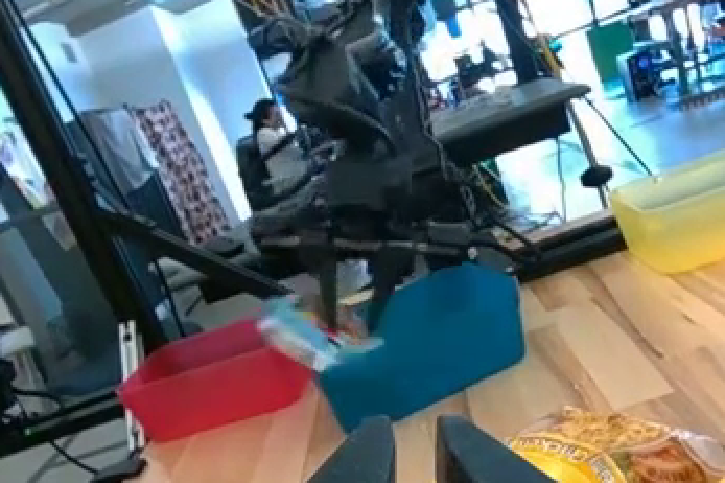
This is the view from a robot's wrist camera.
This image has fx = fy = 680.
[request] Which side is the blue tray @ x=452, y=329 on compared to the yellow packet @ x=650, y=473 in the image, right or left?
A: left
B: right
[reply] A
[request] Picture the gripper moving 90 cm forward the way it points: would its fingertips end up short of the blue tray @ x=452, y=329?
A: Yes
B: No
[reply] B
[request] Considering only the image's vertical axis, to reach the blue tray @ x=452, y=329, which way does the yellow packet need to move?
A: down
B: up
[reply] B
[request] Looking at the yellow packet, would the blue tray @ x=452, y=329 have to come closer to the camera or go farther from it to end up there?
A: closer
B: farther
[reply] A
